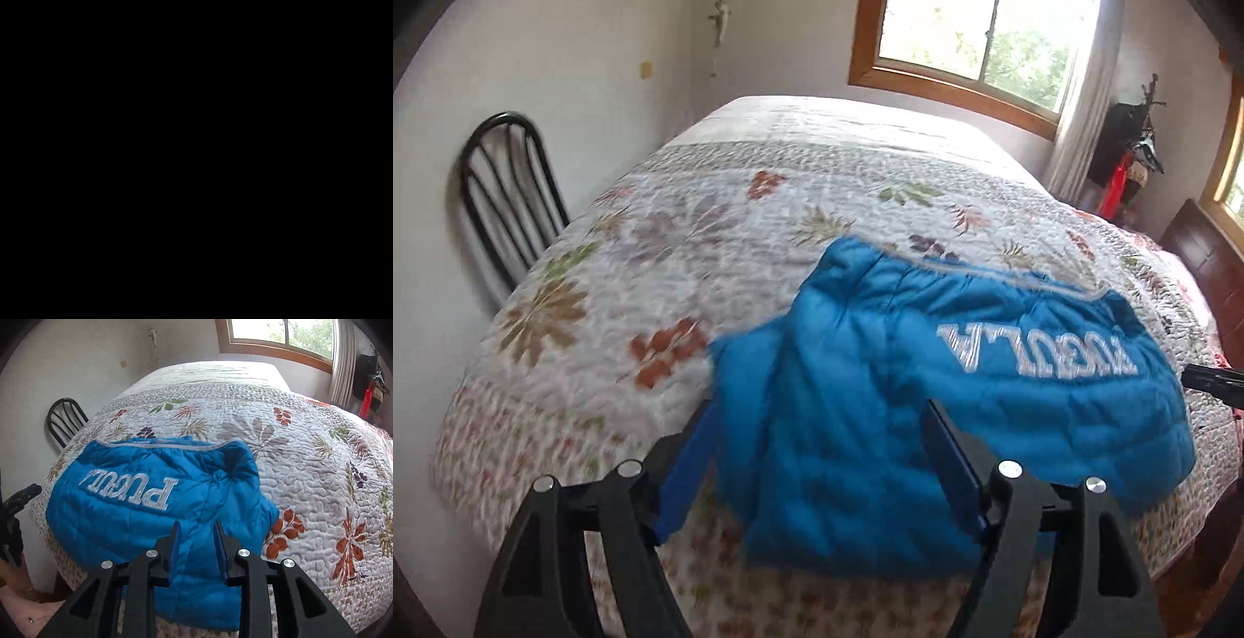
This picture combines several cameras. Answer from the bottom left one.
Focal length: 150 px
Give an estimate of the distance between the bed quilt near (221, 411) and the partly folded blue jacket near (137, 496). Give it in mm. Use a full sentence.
The actual distance between the bed quilt near (221, 411) and the partly folded blue jacket near (137, 496) is close to 329 mm.
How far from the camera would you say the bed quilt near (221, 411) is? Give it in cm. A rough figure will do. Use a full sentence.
The bed quilt near (221, 411) appears at a camera distance of 38 cm.
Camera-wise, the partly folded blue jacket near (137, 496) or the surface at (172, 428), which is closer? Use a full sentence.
The partly folded blue jacket near (137, 496) and the surface at (172, 428) differ in depth, and the closer of them is the partly folded blue jacket near (137, 496).
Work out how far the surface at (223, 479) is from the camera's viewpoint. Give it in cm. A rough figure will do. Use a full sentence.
Looking through the camera, the surface at (223, 479) is about 20 cm away.
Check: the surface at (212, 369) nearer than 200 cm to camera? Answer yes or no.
Yes.
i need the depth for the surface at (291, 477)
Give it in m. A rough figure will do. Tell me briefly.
The surface at (291, 477) sits 0.23 m from the camera.
